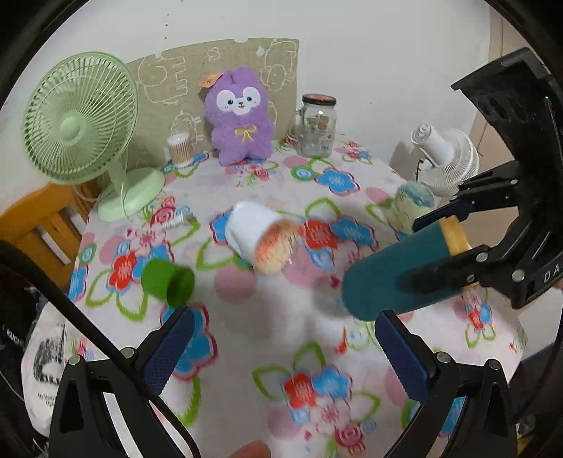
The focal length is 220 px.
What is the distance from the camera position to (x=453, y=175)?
1.784 ft

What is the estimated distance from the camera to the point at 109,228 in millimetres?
315

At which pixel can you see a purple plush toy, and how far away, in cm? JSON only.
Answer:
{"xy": [242, 116], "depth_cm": 37.2}

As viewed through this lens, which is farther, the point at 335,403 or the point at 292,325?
the point at 292,325

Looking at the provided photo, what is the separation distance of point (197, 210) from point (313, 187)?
211 mm

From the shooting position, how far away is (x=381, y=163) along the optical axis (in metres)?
0.470

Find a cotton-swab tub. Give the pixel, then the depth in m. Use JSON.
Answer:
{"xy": [179, 149], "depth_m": 0.408}

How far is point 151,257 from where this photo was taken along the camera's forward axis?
0.911ft

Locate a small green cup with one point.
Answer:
(169, 282)

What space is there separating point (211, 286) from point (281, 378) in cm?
13.7

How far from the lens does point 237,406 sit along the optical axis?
16.5 centimetres

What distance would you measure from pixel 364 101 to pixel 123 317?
78.0 cm

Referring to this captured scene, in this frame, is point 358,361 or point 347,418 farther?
point 358,361

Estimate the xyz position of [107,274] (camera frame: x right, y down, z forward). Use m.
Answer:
(-0.274, 0.045, 0.253)

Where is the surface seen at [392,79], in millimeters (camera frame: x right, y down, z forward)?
(359, -549, 488)

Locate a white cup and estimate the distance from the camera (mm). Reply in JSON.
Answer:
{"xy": [253, 232], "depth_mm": 227}

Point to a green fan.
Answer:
(81, 116)

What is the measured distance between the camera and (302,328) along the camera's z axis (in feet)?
0.730

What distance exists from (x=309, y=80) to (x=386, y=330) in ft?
1.916

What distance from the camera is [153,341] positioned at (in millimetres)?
73

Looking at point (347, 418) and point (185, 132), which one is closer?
point (347, 418)

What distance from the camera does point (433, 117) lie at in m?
0.656

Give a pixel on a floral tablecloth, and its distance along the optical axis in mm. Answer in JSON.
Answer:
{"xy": [282, 352], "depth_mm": 205}
